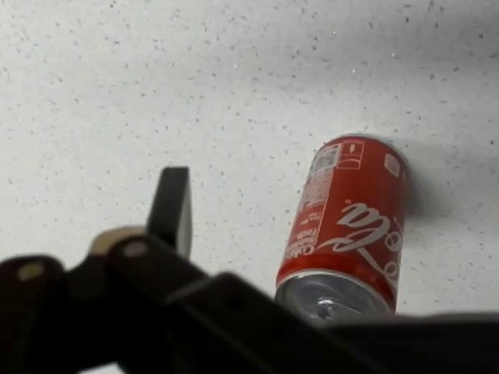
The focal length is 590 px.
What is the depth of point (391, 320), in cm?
10.0
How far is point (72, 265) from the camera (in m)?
0.494
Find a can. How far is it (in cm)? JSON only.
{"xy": [342, 256], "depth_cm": 26.7}
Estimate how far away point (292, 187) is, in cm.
37.4
